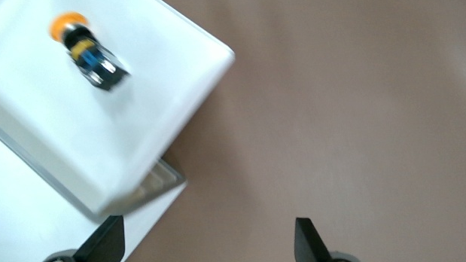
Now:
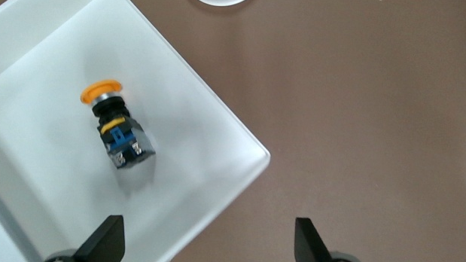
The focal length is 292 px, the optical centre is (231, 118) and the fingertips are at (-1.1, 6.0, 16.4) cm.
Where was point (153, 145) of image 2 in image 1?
[126, 68]
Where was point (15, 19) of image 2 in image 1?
out of view
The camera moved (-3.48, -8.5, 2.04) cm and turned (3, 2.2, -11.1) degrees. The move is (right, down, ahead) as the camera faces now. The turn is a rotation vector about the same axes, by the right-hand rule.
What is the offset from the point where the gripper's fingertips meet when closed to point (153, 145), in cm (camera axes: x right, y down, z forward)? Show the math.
Same point in image 1: (126, 68)
Lens distortion: small
Without the rotation = (126, 68) rotated by (-3, -2.2, 11.1) degrees = (125, 63)
Disparity in y = 63 - 145 = -82 px
Pixels from centre = 63 - 118 = -55 px
Depth = (focal length × move down - pixels from centre × move ahead) / disparity = (292 × (-8.5) - (-55) × 2.04) / (-82) = (-2482 - (-112.2)) / (-82) = -2369.8 / (-82) = 28.9 cm
Right of the camera = (x - centre x) × depth / focal length = (153 - 231) × 28.9 / 292 = -7.7 cm
Down from the camera = (y - centre y) × depth / focal length = (145 - 118) × 28.9 / 292 = 2.7 cm
Offset = (right, down, depth) - fingertips = (-7.7, 2.7, 28.9) - (-1.1, 6.0, 16.4) = (-6.6, -3.3, 12.5) cm
Would the fingertips close on that exact spot? no
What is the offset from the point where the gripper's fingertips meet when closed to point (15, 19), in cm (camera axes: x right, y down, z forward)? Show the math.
Same point in image 1: out of view, so can't triangulate
Depth ≈ 26.7 cm
Right of the camera ≈ -20.0 cm
Down from the camera ≈ -9.2 cm
Offset = (right, down, depth) - fingertips = (-20.0, -9.2, 26.7) - (-1.1, 6.0, 16.4) = (-18.9, -15.2, 10.3) cm
Would the fingertips close on that exact spot? no
